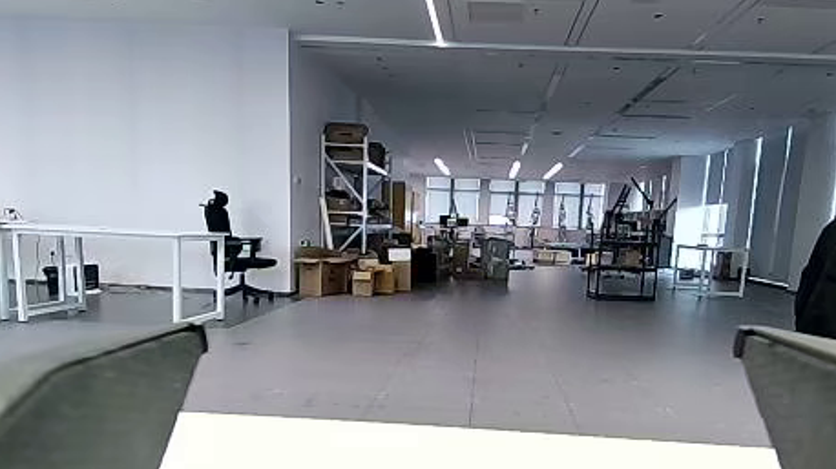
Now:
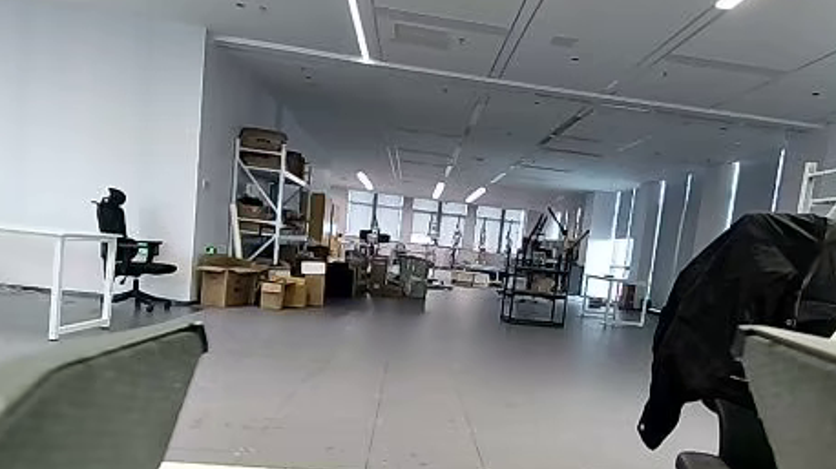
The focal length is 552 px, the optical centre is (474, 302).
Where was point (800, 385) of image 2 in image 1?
on the gripper
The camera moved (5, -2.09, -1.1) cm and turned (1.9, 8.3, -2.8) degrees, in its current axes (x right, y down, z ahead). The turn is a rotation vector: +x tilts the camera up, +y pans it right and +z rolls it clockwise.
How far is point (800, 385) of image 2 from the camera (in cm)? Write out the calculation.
Same point in image 1: it moves with the camera, so can't triangulate
Depth ≈ 7.8 cm
